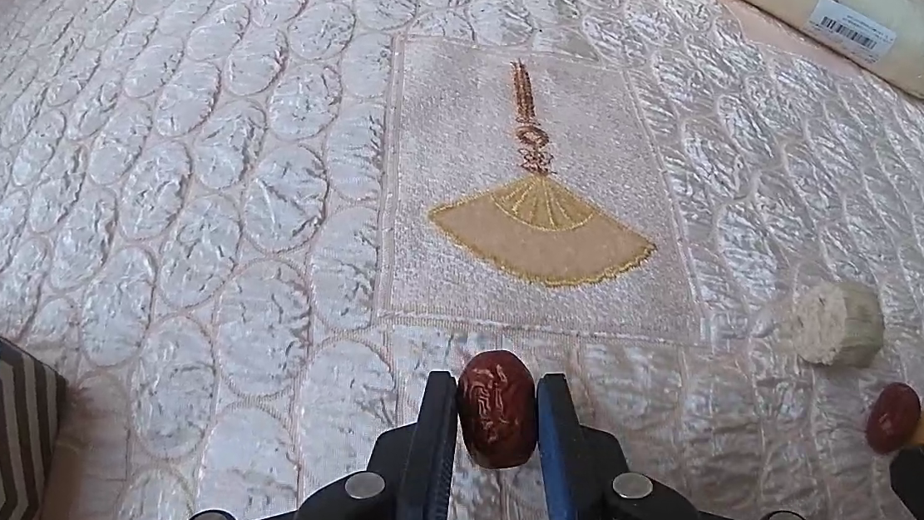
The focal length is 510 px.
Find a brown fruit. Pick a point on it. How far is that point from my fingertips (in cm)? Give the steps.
Where the fingertips would meet: pixel (491, 403), depth ~ 13.1 cm
Brown fruit: pixel (497, 395), depth ~ 11.7 cm
Forward = object depth - fingertip depth = 11.7 - 13.1 = -1.4 cm
Right of the fingertips ~ 0.1 cm
Down from the fingertips ~ -0.6 cm
Straight-line distance = sqrt(forward**2 + right**2 + down**2) = sqrt((-1.4)**2 + 0.1**2 + (-0.6)**2) = 1.5 cm
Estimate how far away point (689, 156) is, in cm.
19.8
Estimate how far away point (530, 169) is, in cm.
18.2
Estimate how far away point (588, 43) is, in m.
0.23
